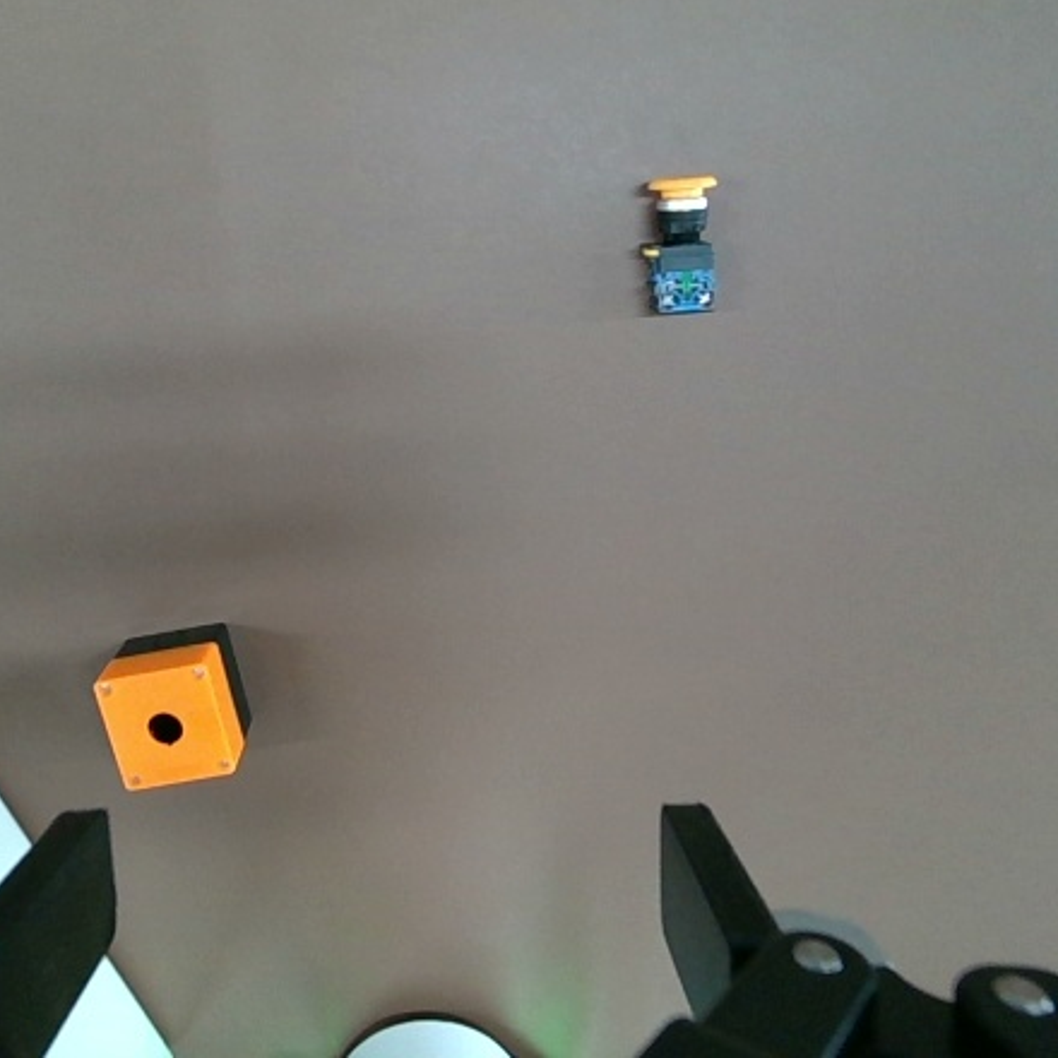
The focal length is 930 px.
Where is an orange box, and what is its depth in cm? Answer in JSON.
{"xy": [171, 698], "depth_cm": 57.1}
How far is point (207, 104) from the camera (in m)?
0.535
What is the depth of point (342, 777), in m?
0.655
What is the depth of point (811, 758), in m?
0.654
